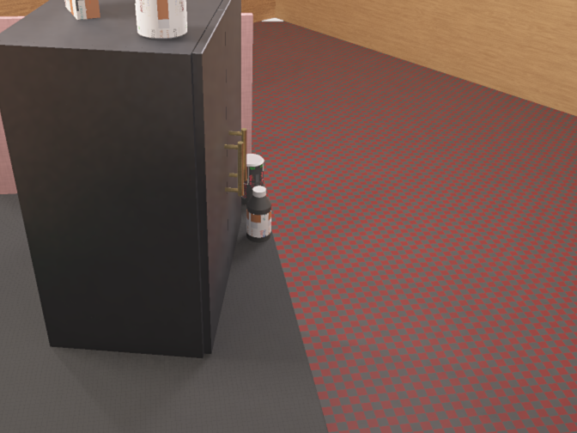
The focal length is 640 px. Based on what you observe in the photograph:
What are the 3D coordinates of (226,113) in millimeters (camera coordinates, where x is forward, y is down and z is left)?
(1196, -191, 116)

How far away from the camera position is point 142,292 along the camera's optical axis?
1124 millimetres

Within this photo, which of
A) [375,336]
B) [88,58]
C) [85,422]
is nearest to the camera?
[88,58]

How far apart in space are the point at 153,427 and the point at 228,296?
359 millimetres

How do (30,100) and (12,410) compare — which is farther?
(12,410)

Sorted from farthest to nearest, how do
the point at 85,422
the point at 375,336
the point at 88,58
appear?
the point at 375,336 → the point at 85,422 → the point at 88,58

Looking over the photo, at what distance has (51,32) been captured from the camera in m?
0.958

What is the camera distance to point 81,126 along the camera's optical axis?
960 millimetres

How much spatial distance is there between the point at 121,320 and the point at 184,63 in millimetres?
506

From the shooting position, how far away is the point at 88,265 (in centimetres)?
109.9

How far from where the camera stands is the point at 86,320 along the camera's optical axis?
45.98 inches

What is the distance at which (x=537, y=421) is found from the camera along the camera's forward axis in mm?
2041

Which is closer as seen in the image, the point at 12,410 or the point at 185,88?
the point at 185,88

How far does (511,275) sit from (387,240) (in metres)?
0.531

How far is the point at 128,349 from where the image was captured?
1200 millimetres

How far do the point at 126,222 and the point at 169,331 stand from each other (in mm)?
238

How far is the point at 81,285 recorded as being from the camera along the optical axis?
1.124 m

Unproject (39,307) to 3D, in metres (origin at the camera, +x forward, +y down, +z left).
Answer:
(1.302, 0.185, 0.510)

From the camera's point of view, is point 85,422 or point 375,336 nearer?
point 85,422

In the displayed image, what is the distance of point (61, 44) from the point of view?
2.986 ft

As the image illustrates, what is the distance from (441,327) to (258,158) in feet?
3.744

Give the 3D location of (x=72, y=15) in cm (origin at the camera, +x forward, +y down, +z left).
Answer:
(104.1, -32.8, 35.2)

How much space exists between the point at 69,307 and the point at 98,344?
94 mm
